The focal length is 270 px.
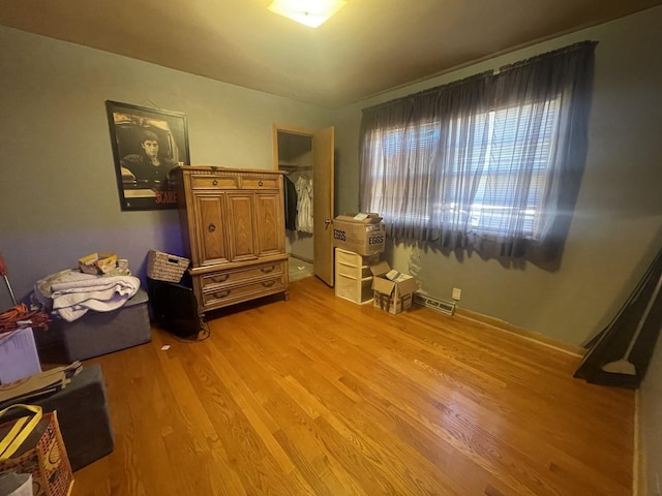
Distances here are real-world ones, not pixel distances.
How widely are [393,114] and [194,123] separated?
2.06 m

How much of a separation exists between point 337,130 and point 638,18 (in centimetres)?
275

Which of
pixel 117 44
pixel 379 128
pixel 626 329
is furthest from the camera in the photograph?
pixel 379 128

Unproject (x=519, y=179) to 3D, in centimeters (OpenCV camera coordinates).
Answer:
(151, -55, 216)

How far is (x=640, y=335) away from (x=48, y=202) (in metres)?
4.25

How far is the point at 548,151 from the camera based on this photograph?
6.62 feet

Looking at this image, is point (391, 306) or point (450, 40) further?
point (391, 306)

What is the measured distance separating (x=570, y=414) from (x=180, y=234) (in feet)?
10.9

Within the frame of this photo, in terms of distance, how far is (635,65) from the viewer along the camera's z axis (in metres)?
1.72

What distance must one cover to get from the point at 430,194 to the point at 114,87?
2980 millimetres

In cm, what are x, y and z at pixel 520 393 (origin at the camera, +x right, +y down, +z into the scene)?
(120, 92, 170)

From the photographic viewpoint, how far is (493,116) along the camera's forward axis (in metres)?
2.26

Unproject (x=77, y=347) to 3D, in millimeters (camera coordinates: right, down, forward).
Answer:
(-1876, 737, 1993)

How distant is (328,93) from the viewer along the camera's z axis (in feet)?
10.2

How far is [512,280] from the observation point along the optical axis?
7.81 feet

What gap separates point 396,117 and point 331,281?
6.86ft

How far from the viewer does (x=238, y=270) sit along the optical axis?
2.69 meters

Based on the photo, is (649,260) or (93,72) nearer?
(649,260)

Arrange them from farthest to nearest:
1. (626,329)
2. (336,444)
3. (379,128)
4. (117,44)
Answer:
(379,128)
(117,44)
(626,329)
(336,444)

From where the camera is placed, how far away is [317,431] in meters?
1.43

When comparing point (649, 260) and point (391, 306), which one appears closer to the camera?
point (649, 260)

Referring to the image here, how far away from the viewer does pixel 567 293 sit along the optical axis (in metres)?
2.12

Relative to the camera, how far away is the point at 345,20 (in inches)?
70.1
